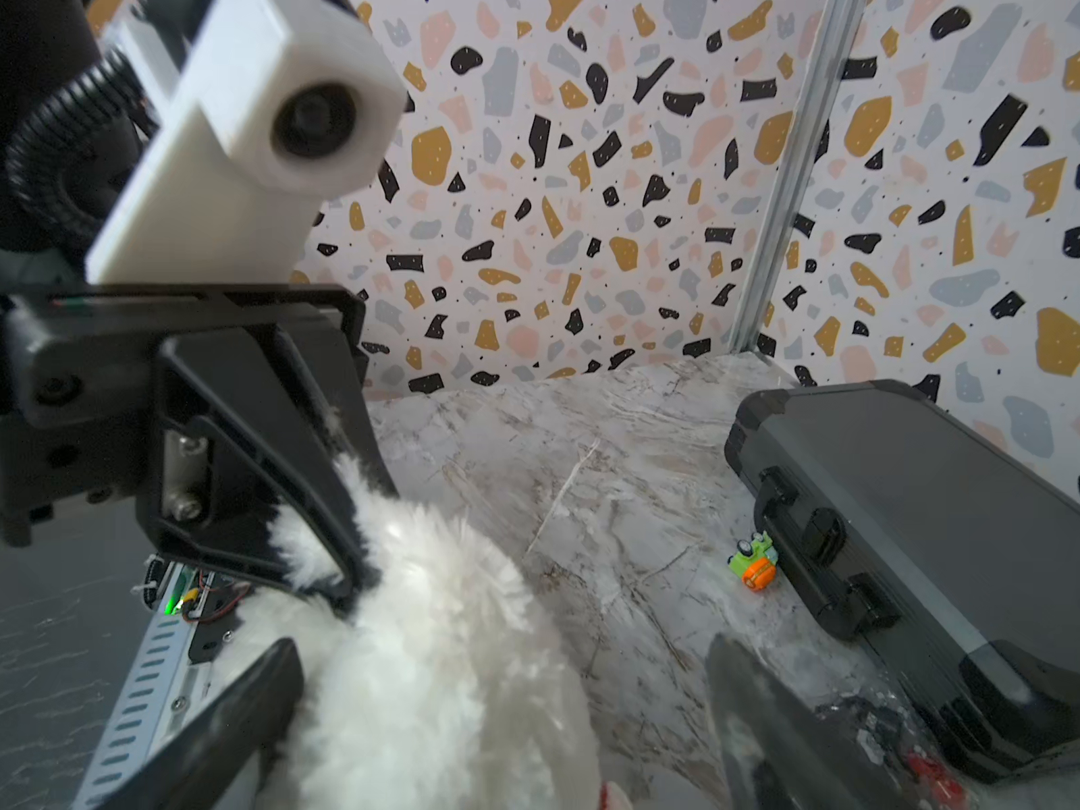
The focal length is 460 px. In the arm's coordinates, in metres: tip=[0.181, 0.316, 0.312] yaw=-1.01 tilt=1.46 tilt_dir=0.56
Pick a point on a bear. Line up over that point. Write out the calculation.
Bear: at (428, 645)
Where the gripper would land: (499, 660)
Error right in the image: about -0.013 m
Error up in the image: about -0.005 m, ignoring height (the point only appears above the landing spot because of the viewpoint)
Image right, in the arm's axes = (cos(yaw), sin(yaw)) = (cos(-1.01), sin(-1.01)) = (0.532, -0.847)
Image up, in the arm's axes = (-sin(yaw), cos(yaw)) = (0.847, 0.532)
Move = error right * image right + error up * image up = -0.013 * (0.532, -0.847) + (-0.005) * (0.847, 0.532) = (-0.011, 0.008) m
New position = tip + move = (0.181, 0.316) + (-0.011, 0.008) = (0.170, 0.324) m
Distance to move = sqrt((-0.011)^2 + 0.008^2) = 0.014 m
Lined up already (within 0.02 m)? 0.014 < 0.02, so yes
